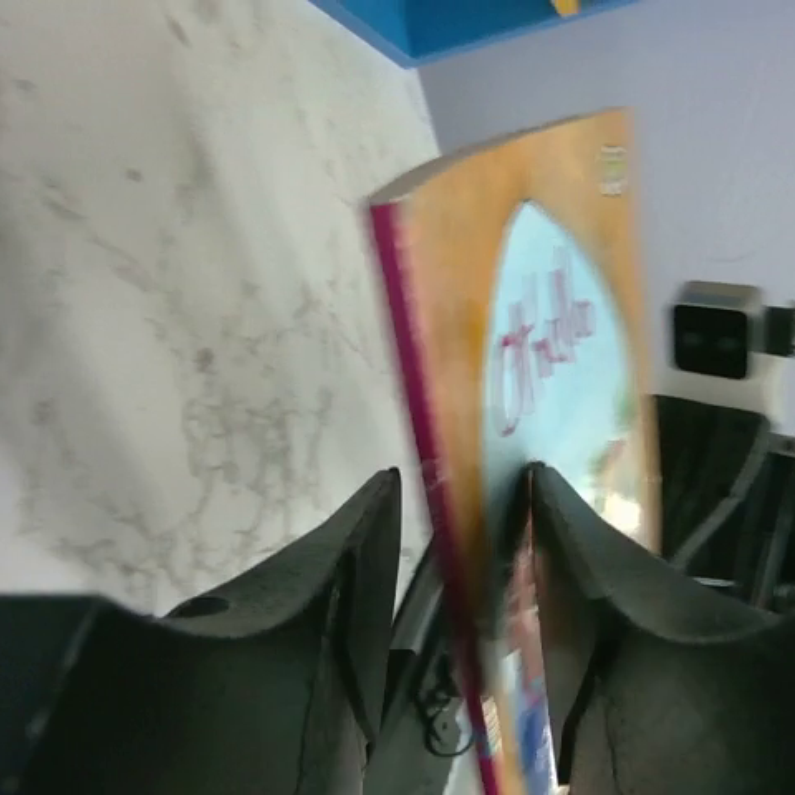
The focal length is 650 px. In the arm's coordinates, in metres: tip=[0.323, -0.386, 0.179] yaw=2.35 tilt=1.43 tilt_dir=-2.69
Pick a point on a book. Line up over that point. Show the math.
Book: at (504, 240)
Where the gripper would land: (9, 523)
Gap right in the image ≈ -0.029 m (as if seen from straight overhead; perspective puts the point's pixel right of the landing spot)
Gap up in the image ≈ 0.040 m
Image right, in the arm's axes = (cos(yaw), sin(yaw)) = (cos(2.35), sin(2.35)) = (-0.703, 0.711)
Image up, in the arm's axes = (-sin(yaw), cos(yaw)) = (-0.711, -0.703)
Move = gap right · image right + gap up · image up = -0.029 · (-0.703, 0.711) + 0.040 · (-0.711, -0.703) = (-0.008, -0.049) m
New position = tip + move = (0.323, -0.386) + (-0.008, -0.049) = (0.315, -0.435) m
Length of the move = √((-0.008)² + (-0.049)²) = 0.050 m
Lined up already (within 0.02 m)? 0.050 ≥ 0.02, so no
